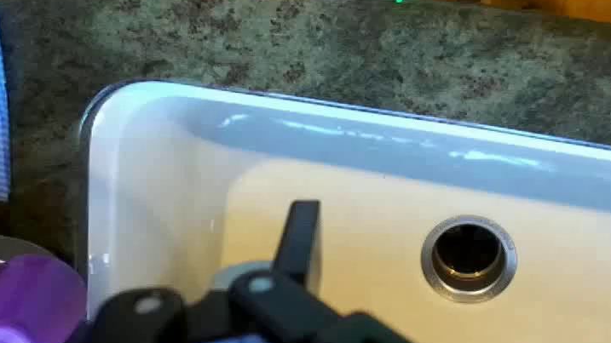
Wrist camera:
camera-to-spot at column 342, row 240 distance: 76 cm
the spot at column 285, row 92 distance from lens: 49 cm
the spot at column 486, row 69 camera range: 45 cm
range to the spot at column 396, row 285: 76 cm
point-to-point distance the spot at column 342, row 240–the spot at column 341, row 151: 11 cm
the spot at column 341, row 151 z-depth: 72 cm
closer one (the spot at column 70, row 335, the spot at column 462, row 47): The spot at column 462, row 47
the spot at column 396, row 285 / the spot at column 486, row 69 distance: 38 cm
